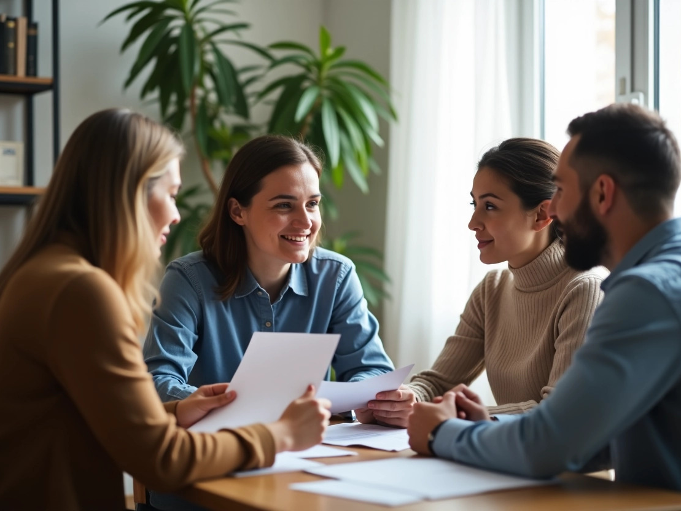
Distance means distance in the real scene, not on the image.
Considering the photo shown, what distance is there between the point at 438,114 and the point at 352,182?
956 mm

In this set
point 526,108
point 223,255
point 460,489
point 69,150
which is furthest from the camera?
point 526,108

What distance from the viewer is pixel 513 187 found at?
202cm

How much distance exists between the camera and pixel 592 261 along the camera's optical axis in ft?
4.69

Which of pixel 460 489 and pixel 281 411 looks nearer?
pixel 460 489

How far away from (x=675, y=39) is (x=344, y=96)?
4.81 ft

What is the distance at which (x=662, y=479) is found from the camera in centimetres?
127

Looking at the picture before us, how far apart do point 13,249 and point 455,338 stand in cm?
121

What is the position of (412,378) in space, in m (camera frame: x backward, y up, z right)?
(-2.21, -0.33, 0.20)

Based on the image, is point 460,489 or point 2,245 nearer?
point 460,489

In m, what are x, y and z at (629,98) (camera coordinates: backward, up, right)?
(-3.02, 0.58, 1.07)

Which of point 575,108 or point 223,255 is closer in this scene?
point 223,255

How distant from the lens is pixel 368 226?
442 cm

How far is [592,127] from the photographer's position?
4.56 feet

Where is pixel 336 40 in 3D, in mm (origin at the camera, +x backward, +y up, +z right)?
(-4606, 1208, -24)

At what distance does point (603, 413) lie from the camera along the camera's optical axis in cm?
117

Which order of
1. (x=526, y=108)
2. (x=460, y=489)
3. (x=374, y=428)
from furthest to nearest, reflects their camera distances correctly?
1. (x=526, y=108)
2. (x=374, y=428)
3. (x=460, y=489)

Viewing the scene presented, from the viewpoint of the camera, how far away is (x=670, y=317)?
3.96 feet

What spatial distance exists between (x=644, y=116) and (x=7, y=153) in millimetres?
2901

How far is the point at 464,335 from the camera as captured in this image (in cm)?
222

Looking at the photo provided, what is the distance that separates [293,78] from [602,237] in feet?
8.69

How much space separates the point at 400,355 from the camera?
386 centimetres

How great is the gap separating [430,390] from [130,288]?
0.98 meters
